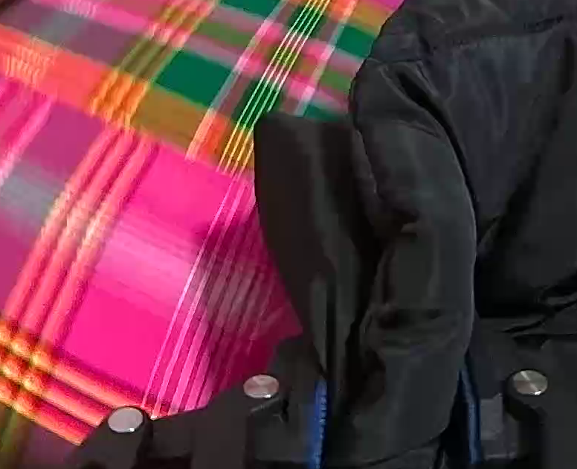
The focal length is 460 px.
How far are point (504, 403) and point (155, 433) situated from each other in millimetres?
64

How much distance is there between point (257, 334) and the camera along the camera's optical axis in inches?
6.83

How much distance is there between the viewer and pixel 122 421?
75 mm

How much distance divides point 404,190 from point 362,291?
0.024 metres

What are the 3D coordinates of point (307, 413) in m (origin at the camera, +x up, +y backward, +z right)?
(-0.033, -0.080, 0.002)

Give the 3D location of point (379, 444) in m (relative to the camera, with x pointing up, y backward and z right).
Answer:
(-0.038, -0.075, 0.014)

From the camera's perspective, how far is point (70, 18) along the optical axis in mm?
226

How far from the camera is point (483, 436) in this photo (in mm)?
68

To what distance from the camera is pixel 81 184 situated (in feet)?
0.609

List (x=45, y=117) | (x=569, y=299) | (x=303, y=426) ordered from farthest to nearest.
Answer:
(x=45, y=117), (x=569, y=299), (x=303, y=426)

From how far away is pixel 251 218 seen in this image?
0.637 ft

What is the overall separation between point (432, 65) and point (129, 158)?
0.143 metres

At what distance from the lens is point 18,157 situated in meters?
0.185

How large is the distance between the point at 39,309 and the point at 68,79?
11.7cm

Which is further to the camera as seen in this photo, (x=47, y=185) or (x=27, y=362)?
(x=47, y=185)

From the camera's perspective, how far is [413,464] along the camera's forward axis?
0.248 ft

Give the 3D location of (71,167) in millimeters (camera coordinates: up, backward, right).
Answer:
(26, -188, -99)

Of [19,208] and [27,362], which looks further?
[19,208]

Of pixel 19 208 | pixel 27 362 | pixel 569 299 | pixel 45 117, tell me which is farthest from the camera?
pixel 45 117

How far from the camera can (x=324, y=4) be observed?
10.49 inches

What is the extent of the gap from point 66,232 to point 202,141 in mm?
75

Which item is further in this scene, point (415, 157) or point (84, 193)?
point (84, 193)

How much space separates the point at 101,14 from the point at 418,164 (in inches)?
9.01
